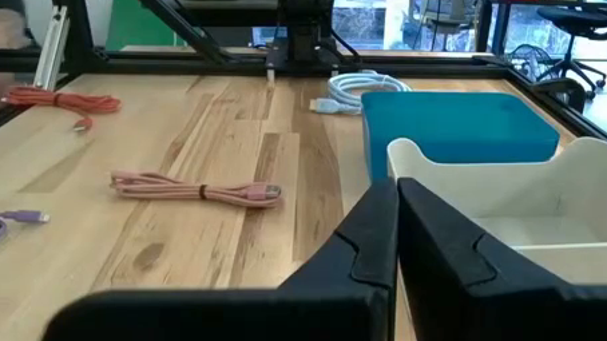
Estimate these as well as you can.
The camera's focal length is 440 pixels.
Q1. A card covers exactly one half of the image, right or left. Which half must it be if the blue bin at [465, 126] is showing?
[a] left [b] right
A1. a

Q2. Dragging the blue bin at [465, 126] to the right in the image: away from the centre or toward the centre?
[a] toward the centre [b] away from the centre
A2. b

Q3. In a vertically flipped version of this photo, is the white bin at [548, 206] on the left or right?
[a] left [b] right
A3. b

